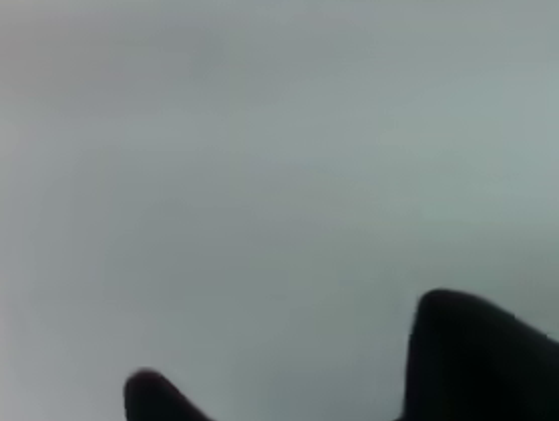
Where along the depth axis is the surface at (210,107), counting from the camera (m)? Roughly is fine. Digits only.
0.42

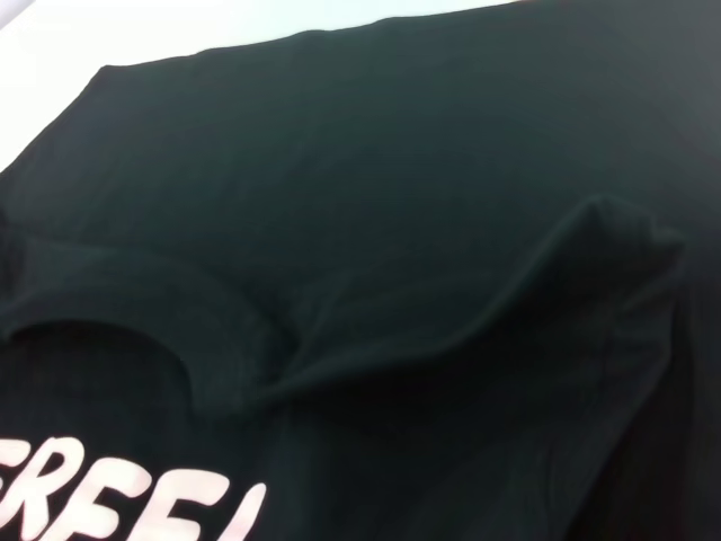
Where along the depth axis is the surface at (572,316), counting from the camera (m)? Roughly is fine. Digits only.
0.27

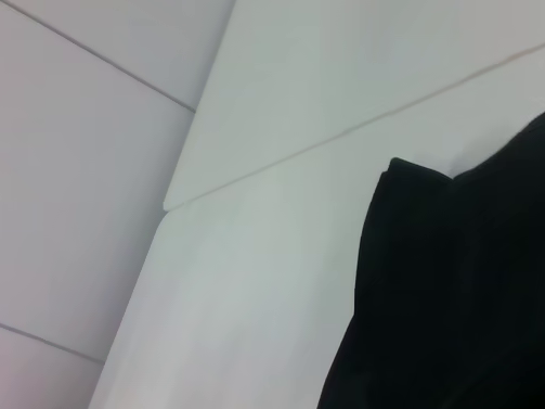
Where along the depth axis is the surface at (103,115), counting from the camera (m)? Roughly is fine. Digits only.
0.94

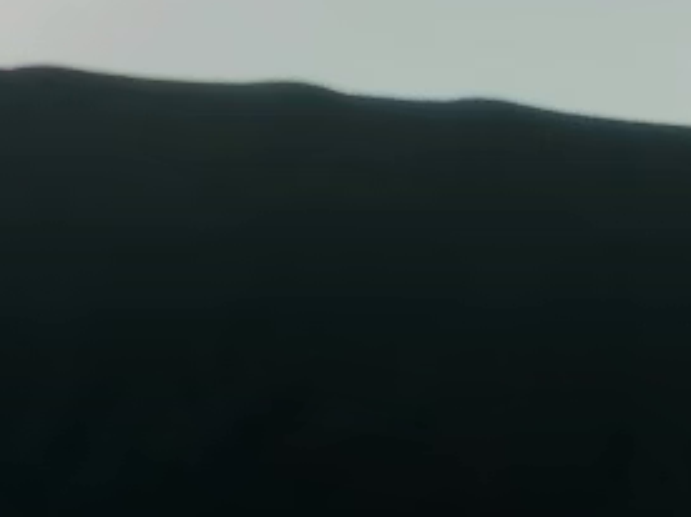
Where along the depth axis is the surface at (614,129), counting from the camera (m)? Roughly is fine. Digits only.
0.49

